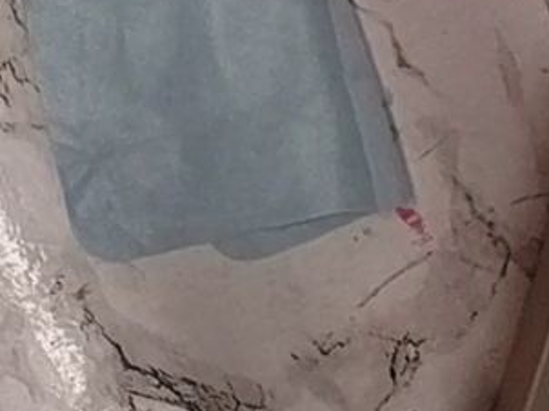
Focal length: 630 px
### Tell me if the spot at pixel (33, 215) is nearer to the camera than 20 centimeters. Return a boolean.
True

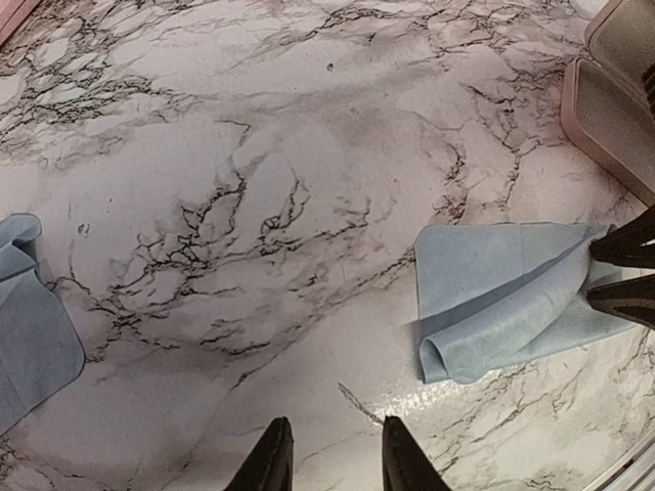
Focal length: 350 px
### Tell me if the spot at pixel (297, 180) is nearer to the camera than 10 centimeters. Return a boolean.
False

